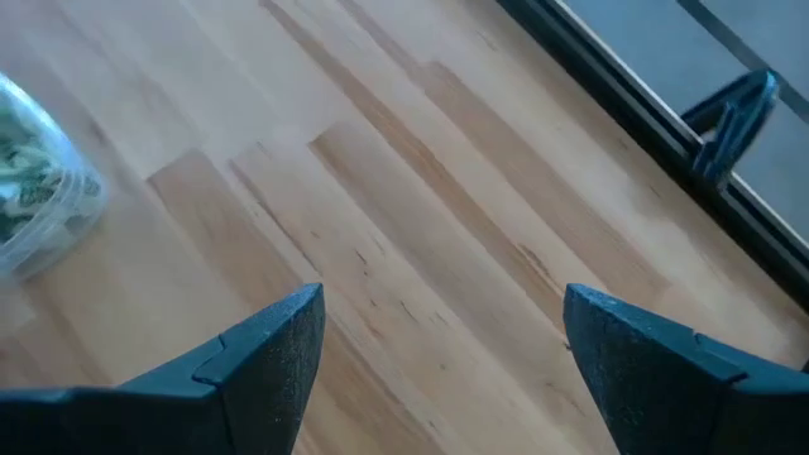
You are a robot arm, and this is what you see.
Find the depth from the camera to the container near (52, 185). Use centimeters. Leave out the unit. 21
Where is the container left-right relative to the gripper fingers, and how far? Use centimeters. 19 left
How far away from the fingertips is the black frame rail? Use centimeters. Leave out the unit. 25
